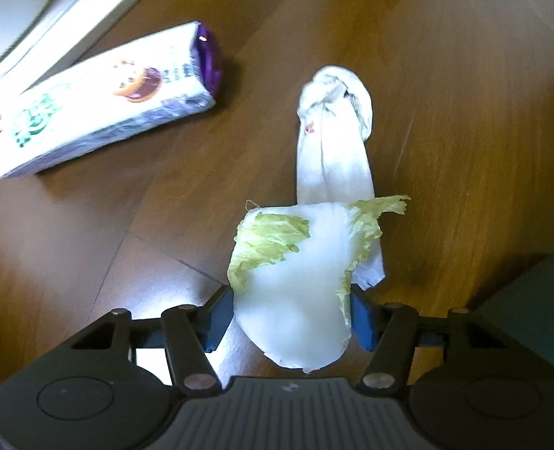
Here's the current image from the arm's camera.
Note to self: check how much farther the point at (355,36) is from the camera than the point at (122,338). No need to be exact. The depth gap between the point at (122,338) and the farther point at (355,36) is 0.14 m.
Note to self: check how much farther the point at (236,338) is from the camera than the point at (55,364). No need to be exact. The depth gap between the point at (55,364) and the farther point at (236,338) is 0.12 m.
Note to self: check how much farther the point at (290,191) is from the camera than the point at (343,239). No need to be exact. The depth gap between the point at (343,239) and the farther point at (290,191) is 0.05 m.
